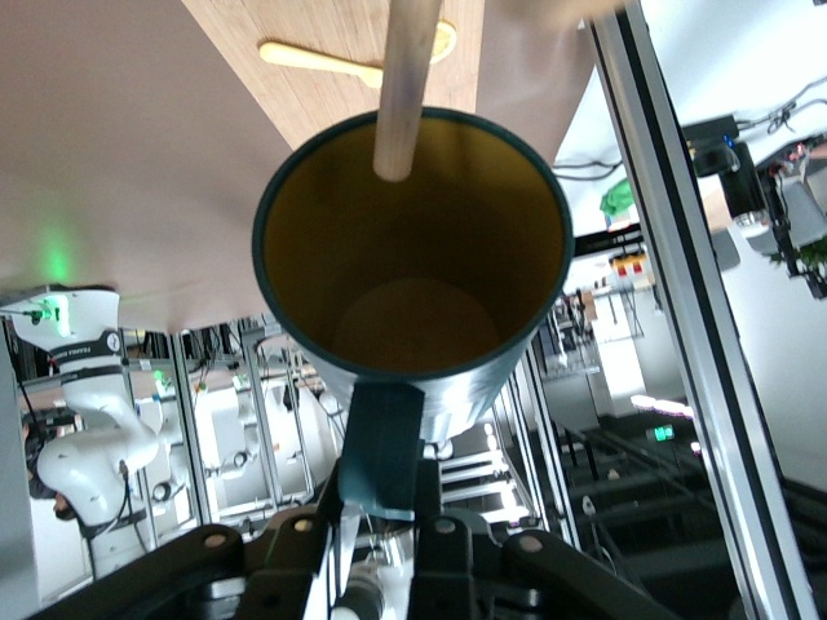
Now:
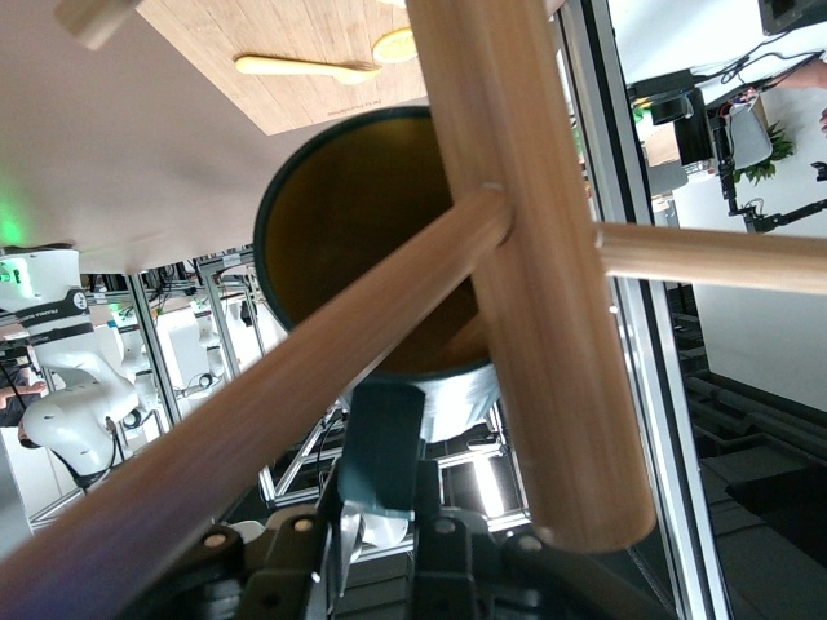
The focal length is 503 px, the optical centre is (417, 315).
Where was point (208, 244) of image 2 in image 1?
[247, 302]
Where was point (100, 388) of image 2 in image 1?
[120, 432]
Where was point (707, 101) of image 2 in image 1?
[754, 159]
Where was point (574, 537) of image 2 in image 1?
moved
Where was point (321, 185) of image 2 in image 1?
moved
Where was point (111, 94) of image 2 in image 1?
[143, 90]
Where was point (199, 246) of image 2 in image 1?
[239, 303]
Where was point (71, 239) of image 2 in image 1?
[113, 281]
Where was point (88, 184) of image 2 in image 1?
[125, 207]
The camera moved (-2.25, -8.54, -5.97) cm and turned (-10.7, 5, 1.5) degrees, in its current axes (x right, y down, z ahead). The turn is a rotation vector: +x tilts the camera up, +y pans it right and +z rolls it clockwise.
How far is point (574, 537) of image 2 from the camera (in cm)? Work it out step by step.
In image 1: it moved, so can't triangulate
Depth by eye ~ 9.1 cm
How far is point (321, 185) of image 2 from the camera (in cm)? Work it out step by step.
In image 1: it moved, so can't triangulate
Depth by eye ~ 14.3 cm
